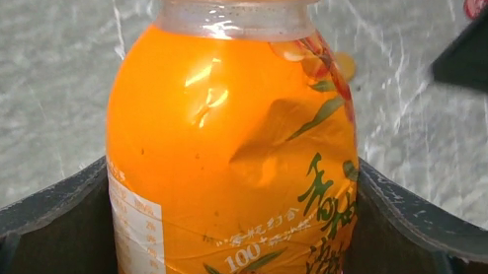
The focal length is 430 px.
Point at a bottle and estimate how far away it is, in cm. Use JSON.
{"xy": [233, 148], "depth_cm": 8.1}
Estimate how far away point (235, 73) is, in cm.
8.4
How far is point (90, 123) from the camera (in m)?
0.491
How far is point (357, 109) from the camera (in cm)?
50.9
